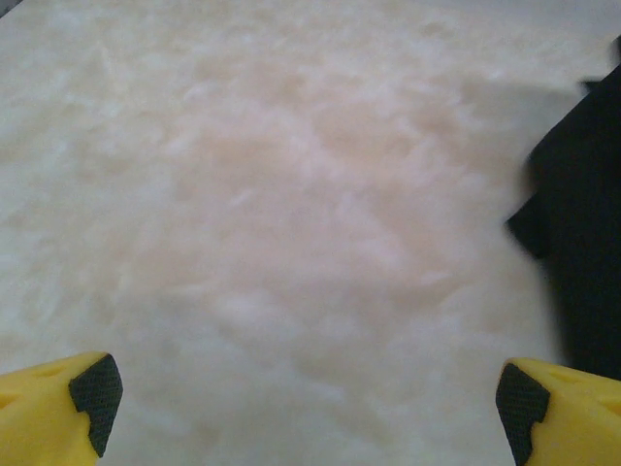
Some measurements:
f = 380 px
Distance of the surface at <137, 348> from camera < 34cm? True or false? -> True
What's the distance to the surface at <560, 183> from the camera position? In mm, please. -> 222mm
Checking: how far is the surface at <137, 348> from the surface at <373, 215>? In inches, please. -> 5.7in
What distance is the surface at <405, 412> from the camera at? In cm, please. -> 16.6cm
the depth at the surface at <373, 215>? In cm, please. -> 22.8cm
